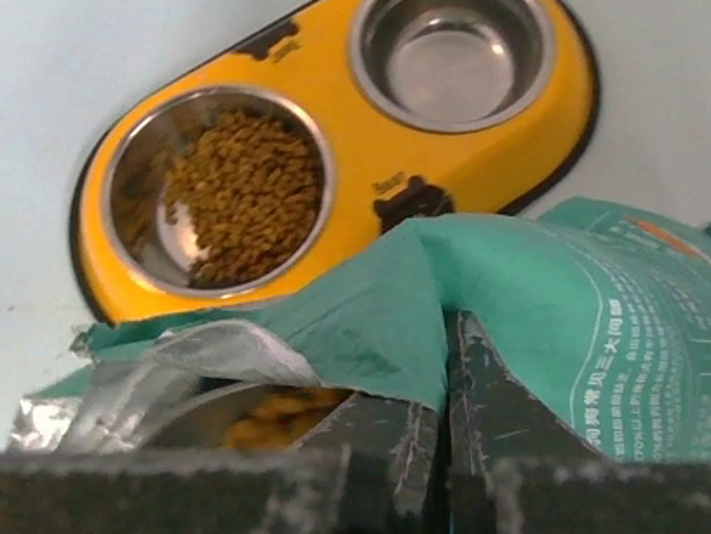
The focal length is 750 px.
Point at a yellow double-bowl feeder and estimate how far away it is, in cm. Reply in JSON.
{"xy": [335, 82], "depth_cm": 47.3}
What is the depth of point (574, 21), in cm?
54.0
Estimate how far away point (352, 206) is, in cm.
44.4
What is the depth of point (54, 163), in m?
0.501
